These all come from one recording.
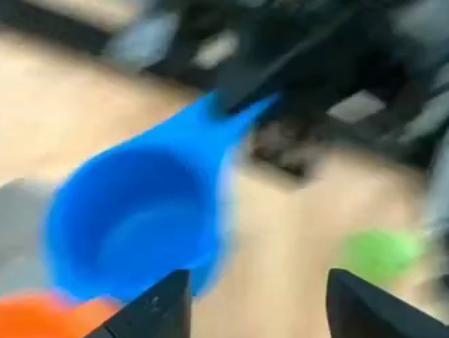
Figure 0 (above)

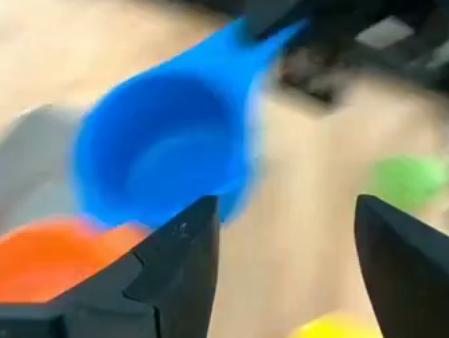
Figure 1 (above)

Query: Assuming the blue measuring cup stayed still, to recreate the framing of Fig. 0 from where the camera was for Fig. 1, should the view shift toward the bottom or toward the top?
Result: Toward the top.
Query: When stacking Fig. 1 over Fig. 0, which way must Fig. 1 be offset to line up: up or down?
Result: Down.
